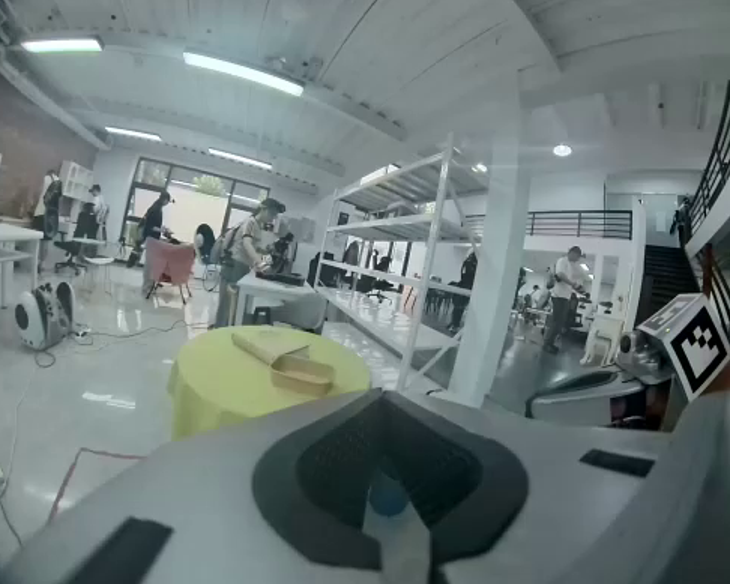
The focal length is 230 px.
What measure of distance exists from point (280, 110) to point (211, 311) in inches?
117.57

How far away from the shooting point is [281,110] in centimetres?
245.2

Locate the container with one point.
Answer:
(299, 371)

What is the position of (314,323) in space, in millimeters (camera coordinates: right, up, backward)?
(-348, -219, -1555)

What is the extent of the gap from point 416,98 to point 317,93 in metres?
1.067

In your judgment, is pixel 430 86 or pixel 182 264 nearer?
pixel 430 86

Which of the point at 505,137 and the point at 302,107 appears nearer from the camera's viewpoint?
the point at 505,137

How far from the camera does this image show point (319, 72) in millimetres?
1685

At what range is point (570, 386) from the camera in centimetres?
17.2

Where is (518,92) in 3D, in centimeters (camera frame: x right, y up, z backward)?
(114.9, 152.2, -110.1)

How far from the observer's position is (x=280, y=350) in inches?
26.52

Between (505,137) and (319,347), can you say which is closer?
(319,347)

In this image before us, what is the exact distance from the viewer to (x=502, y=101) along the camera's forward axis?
1236 mm

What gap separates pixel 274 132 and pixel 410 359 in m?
3.905

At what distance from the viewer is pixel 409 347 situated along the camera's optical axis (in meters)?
1.347

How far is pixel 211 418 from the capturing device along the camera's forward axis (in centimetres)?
41.5

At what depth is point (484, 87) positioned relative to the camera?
1401 millimetres

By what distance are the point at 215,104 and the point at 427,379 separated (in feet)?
14.502
